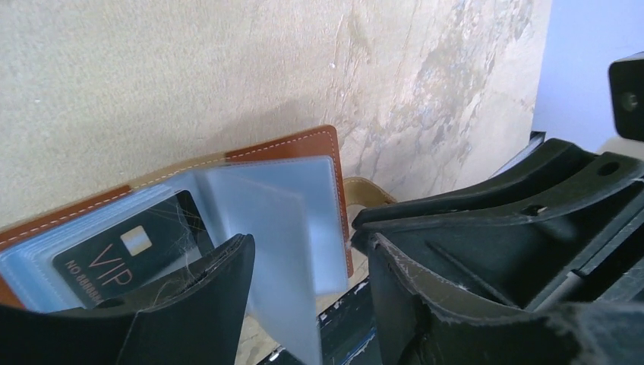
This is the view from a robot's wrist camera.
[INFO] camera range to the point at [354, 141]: 22.8 cm
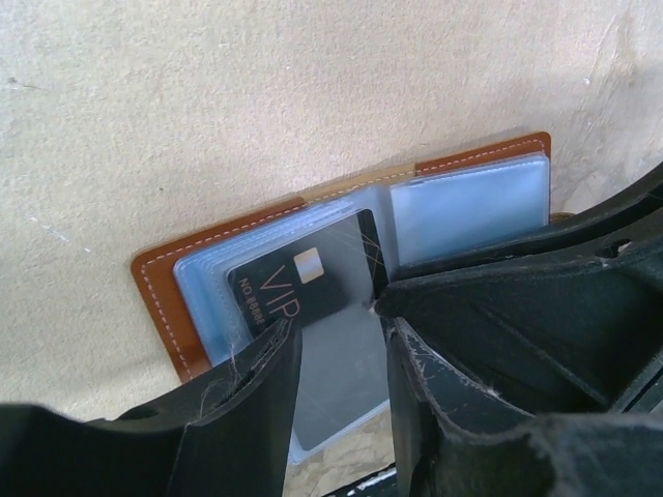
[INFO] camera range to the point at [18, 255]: 12.6 cm
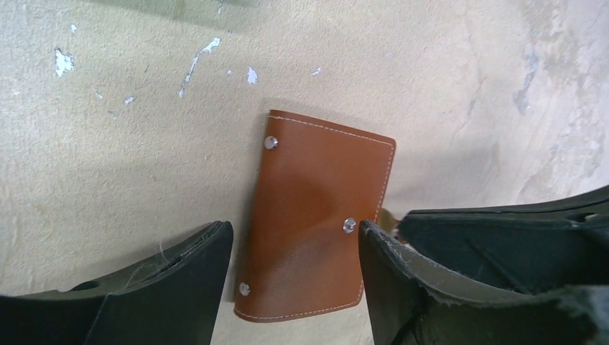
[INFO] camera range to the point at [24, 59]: 10.3 cm
